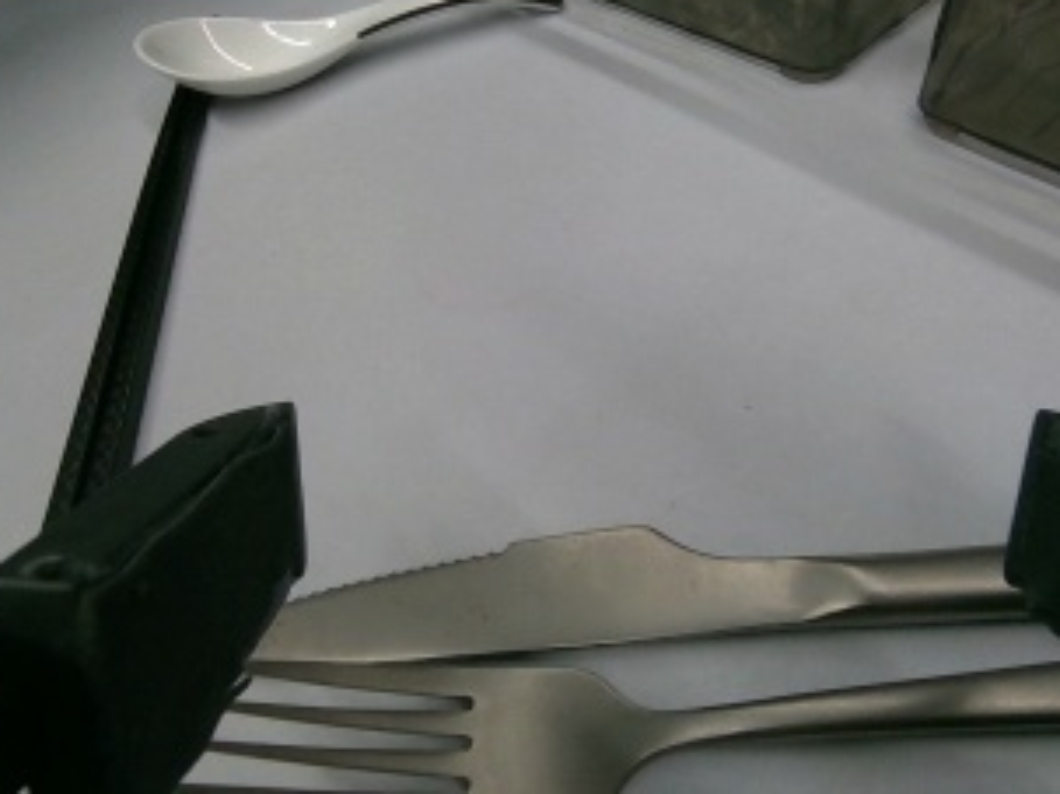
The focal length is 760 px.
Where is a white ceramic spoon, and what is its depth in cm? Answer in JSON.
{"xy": [236, 57], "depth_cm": 24.4}
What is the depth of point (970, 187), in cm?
17.7
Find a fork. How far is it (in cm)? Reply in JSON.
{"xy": [554, 736], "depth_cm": 11.5}
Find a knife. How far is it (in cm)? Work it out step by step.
Position in the image: (610, 585)
Edges: (633, 526), (640, 637)
Apparent size = sqrt((640 - 633)^2 + (637 - 526)^2) = 111 px
True size ≈ 1.9 cm
Distance from the camera = focal length * true size / apparent size = 760 * 1.9 / 111 = 13.0 cm
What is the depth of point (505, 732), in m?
0.12
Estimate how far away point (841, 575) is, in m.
0.12
